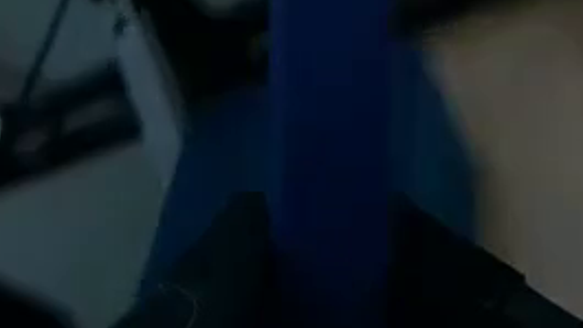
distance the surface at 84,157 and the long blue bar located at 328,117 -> about 18.0 inches
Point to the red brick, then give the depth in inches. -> This photo doesn't show any red brick.
